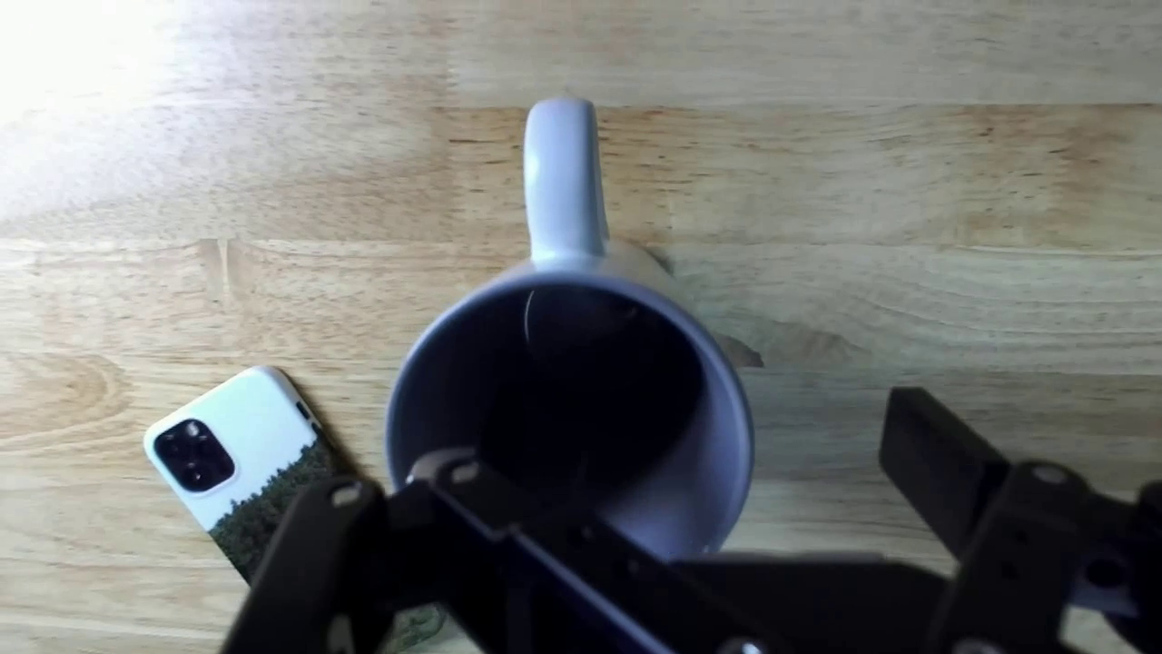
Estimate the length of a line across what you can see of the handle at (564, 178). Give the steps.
True size ≈ 1.9 cm
Opposite edges: (524, 183), (600, 175)
Size in pixels = √((600 − 524)² + (183 − 175)²) = 76 px
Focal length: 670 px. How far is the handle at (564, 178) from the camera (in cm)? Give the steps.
Depth = focal length × true size / size in pixels = 670 × 1.9 / 76 = 16.8 cm
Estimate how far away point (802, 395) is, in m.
0.277
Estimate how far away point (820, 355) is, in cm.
27.2
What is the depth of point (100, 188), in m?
0.273
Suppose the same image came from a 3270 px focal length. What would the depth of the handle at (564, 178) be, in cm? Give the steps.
Depth = focal length × true size / size in pixels = 3270 × 1.9 / 76 = 81.8 cm
